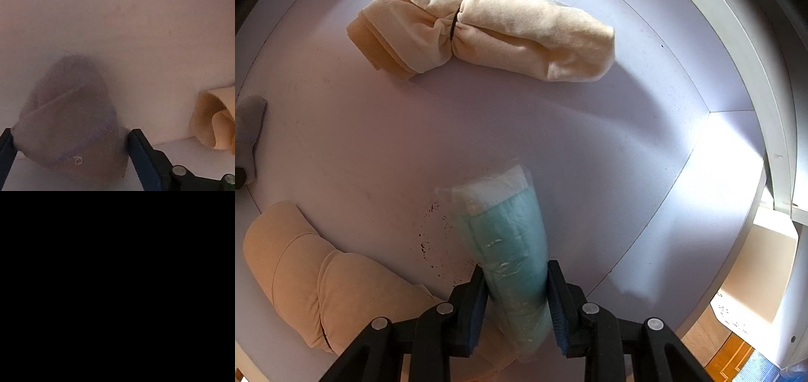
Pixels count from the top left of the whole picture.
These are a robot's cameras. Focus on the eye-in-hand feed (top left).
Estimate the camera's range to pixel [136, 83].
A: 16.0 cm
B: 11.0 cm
A
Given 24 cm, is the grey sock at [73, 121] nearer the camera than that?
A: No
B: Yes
B
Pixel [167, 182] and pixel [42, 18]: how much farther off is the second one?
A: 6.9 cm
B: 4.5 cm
B
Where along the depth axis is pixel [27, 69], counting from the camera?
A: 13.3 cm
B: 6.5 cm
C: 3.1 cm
A
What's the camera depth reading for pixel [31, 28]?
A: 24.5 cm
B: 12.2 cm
B
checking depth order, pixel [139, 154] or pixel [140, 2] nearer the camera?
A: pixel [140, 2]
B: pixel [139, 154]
B
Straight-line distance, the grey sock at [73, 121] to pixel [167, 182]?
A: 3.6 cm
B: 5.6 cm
B
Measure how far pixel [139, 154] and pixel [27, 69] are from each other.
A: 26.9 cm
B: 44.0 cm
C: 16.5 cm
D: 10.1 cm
D
